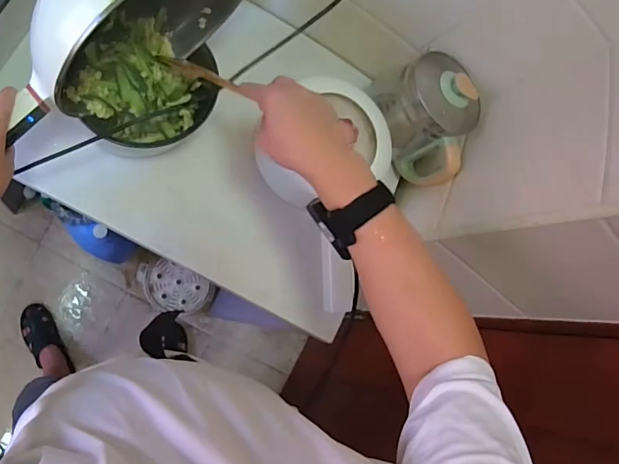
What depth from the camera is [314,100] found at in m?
0.457

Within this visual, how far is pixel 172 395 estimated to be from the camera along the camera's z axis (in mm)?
363

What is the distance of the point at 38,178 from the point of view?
60.2 centimetres

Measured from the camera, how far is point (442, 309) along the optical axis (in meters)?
0.411

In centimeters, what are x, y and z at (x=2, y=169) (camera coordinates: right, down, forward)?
(-31.2, -7.3, 42.2)

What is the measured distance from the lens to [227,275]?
710mm

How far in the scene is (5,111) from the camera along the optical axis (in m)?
0.407

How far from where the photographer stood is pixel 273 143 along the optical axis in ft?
1.502

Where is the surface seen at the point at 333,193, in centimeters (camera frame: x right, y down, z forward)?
(2.3, -3.5, 43.8)

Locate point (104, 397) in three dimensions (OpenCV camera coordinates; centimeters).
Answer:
(-16.8, 13.6, 35.5)

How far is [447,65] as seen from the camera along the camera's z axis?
731 millimetres

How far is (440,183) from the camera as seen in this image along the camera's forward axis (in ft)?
2.527
